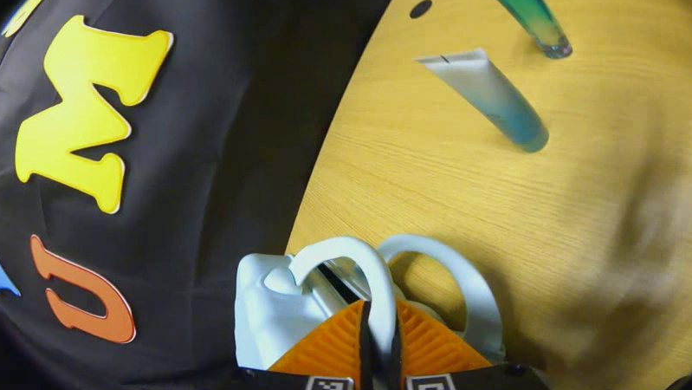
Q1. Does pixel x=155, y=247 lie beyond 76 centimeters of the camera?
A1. no

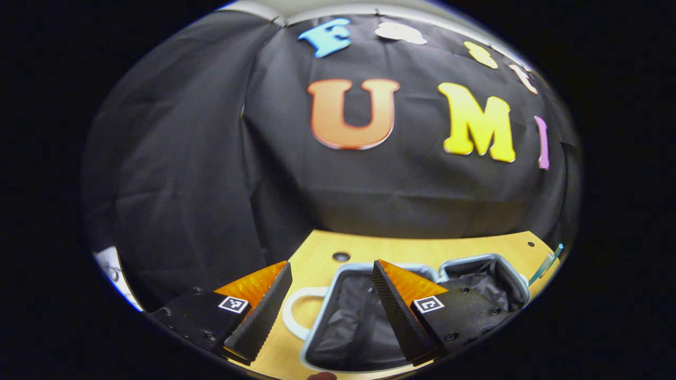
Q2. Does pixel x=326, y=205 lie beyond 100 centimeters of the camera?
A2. no

